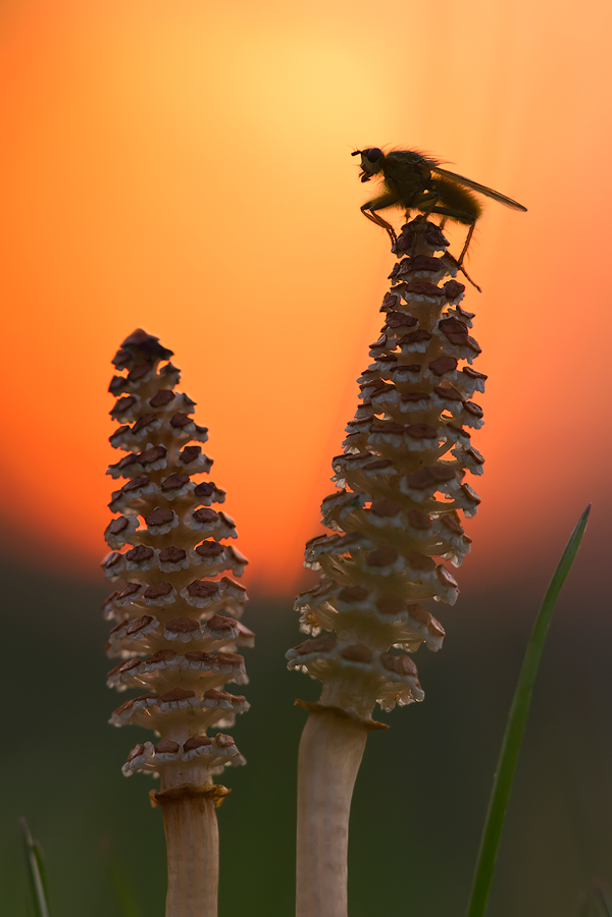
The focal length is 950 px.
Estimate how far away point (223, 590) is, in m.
0.051
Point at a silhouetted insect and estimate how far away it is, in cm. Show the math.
Position in the image: (424, 190)
Endpoints: (351, 155), (524, 210)
Size in the image = sqrt((524 - 351)**2 + (210 - 155)**2) = 182 px
Real size ~ 1.0 cm
Distance from the camera = focal length * real size / size in the image = 950 * 1.0 / 182 = 5.2 cm
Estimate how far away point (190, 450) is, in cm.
5.0
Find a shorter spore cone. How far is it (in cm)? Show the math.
Position in the image: (171, 578)
Endpoints: (139, 329), (192, 786)
Size in the image = sqrt((192 - 139)**2 + (786 - 329)**2) = 460 px
Real size ~ 2.4 cm
Distance from the camera = focal length * real size / size in the image = 950 * 2.4 / 460 = 5.0 cm
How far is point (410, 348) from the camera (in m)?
0.048
